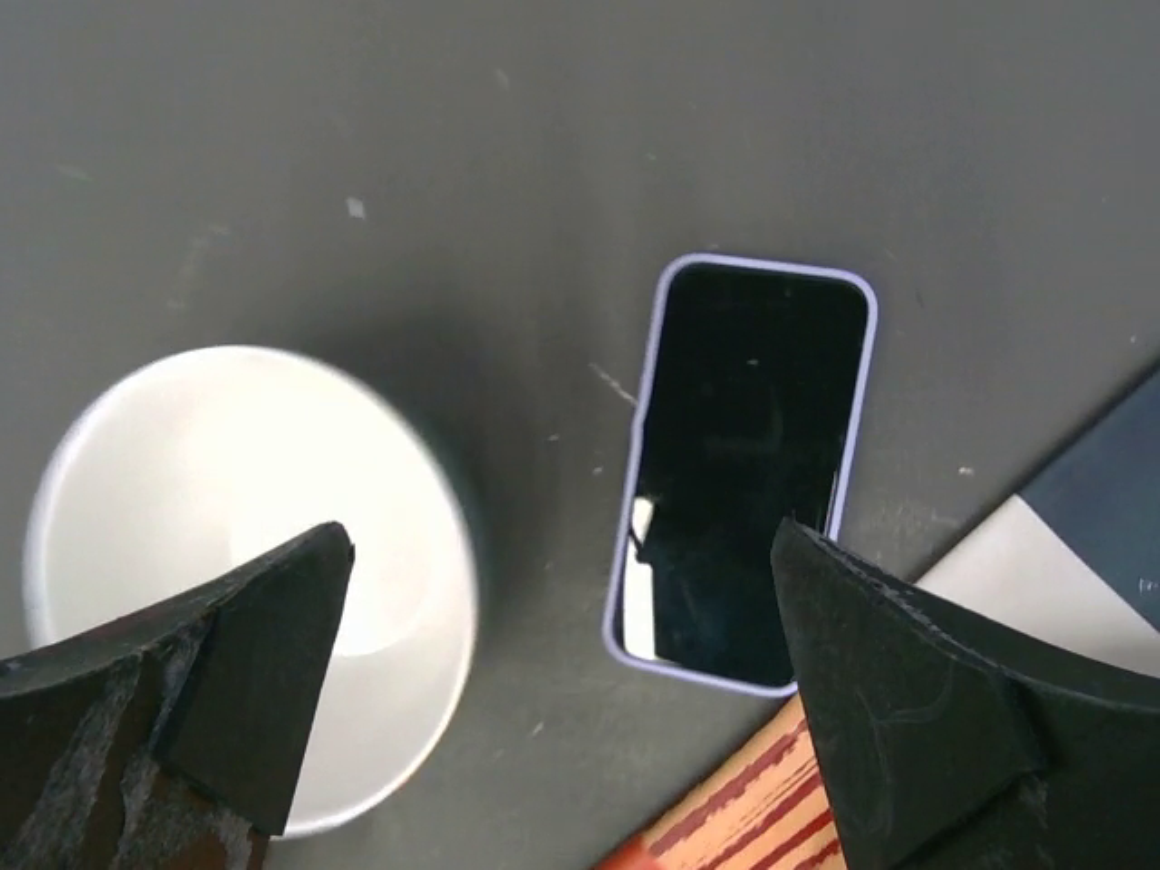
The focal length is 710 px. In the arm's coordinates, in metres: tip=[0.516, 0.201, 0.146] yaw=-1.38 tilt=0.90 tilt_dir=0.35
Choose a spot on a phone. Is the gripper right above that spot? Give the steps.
Phone: pixel (758, 343)
Spot straight below the gripper: (626, 499)
Offset right in the picture ≈ 0.046 m
Offset up in the picture ≈ 0.055 m
Picture right, in the arm's axes = (cos(yaw), sin(yaw)) = (cos(-1.38), sin(-1.38)) = (0.190, -0.982)
Picture up, in the arm's axes = (-sin(yaw), cos(yaw)) = (0.982, 0.190)
Move = offset right * picture right + offset up * picture up = 0.046 * (0.190, -0.982) + 0.055 * (0.982, 0.190) = (0.063, -0.035) m
New position = tip + move = (0.516, 0.201) + (0.063, -0.035) = (0.579, 0.166) m
Distance to move = sqrt(0.063^2 + (-0.035)^2) = 0.072 m
Lined up (within 0.02 m)? 0.072 >= 0.02, so no
